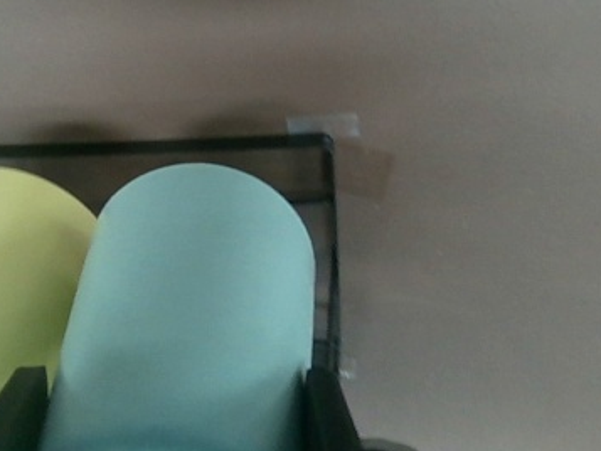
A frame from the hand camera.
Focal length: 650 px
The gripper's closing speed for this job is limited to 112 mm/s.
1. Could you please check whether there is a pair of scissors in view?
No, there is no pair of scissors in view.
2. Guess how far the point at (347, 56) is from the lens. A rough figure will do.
The distance between the lens and the point at (347, 56) is 27 cm.
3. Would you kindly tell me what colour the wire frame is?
The wire frame is black.
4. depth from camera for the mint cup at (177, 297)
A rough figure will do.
The camera is separated from the mint cup at (177, 297) by 15 cm.
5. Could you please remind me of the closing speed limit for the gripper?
112 mm/s
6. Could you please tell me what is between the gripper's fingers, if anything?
A smooth, rounded pale blue-green object that looks like a cup is between the gripper's fingers.
